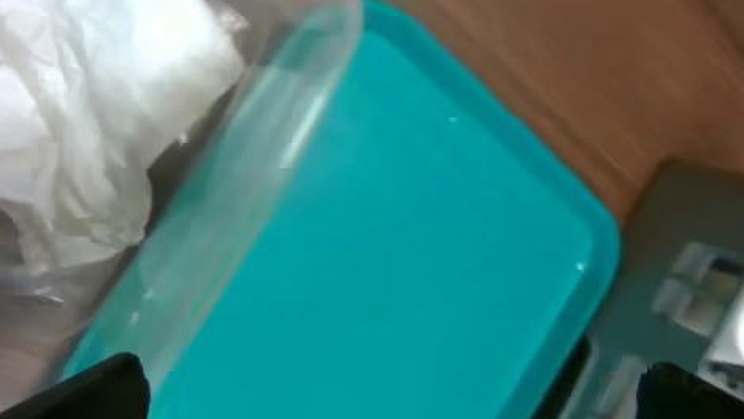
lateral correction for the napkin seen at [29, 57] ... left
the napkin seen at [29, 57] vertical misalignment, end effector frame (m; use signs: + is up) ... 0.038
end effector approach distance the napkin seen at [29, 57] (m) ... 0.115
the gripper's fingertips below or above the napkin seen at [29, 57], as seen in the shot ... below
